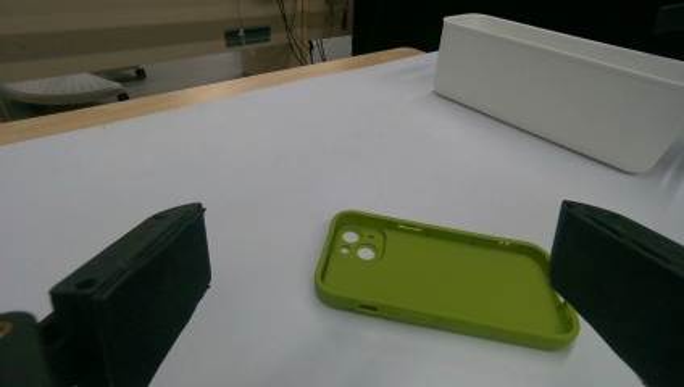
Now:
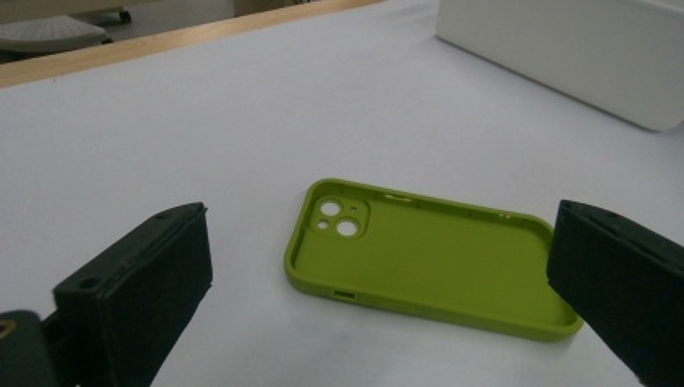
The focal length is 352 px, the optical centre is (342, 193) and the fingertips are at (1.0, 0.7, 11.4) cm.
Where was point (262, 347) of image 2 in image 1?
[298, 354]
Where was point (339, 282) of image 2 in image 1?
[364, 296]
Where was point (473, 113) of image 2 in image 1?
[471, 157]
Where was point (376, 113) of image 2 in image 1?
[385, 157]
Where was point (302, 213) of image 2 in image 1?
[327, 240]
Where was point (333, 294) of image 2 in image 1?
[358, 307]
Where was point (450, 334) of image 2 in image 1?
[462, 343]
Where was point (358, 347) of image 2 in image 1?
[382, 354]
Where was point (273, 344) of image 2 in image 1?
[307, 351]
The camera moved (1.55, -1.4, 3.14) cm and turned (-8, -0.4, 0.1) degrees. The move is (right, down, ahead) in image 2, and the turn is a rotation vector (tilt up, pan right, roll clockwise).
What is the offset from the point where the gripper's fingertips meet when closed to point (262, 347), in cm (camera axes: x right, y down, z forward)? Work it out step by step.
In image 1: (298, 354)
Lens distortion: small
Without the rotation = (298, 354) rotated by (8, 0.4, -0.1) degrees = (303, 298)
Parallax in y = 298 - 347 = -49 px
Pixels from centre = 298 - 193 = 105 px
Depth = (focal length · move down - pixels from centre · move ahead) / parallax = (352 · (-1.4) - 105 · 3.14) / (-49) = (-492.8 - 329.7) / (-49) = -822.5 / (-49) = 16.8 cm
Right of the camera = (x - centre x) · depth / focal length = (262 - 342) · 16.8 / 352 = -3.8 cm
Down from the camera = (y - centre y) · depth / focal length = (347 - 193) · 16.8 / 352 = 7.4 cm
From the fingertips = (right, down, depth) - fingertips = (-3.8, 7.4, 16.8) - (1.0, 0.7, 11.4) = (-4.8, 6.7, 5.4) cm
Between the fingers? no
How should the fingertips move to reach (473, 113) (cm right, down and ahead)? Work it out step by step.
In image 1: (471, 157)
Lens distortion: small
Without the rotation = (471, 157) rotated by (8, 0.4, -0.1) degrees = (477, 106)
Parallax in y = 106 - 113 = -7 px, too small to triangulate
Depth by eye ≈ 31.6 cm
Right of the camera = (x - centre x) · depth / focal length = (473 - 342) · 31.6 / 352 = 11.8 cm
Down from the camera = (y - centre y) · depth / focal length = (113 - 193) · 31.6 / 352 = -7.2 cm
From the fingertips = (right, down, depth) - fingertips = (11.8, -7.2, 31.6) - (1.0, 0.7, 11.4) = (10.8, -7.9, 20.2) cm
Between the fingers? no
